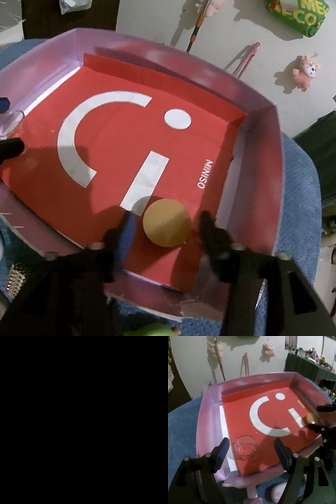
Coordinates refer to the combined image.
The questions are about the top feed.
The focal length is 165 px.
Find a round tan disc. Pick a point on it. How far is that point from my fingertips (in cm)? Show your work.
Where the fingertips would meet: at (168, 218), depth: about 12.9 cm
Round tan disc: at (167, 223), depth: about 12.2 cm
Forward = object depth - fingertip depth = 12.2 - 12.9 = -0.7 cm
Right of the fingertips: about 0.0 cm
Down from the fingertips: about 0.2 cm
Straight-line distance = sqrt(forward^2 + right^2 + down^2) = sqrt((-0.7)^2 + 0.0^2 + 0.2^2) = 0.7 cm
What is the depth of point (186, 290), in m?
0.116
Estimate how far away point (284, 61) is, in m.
0.687
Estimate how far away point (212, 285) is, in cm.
11.4
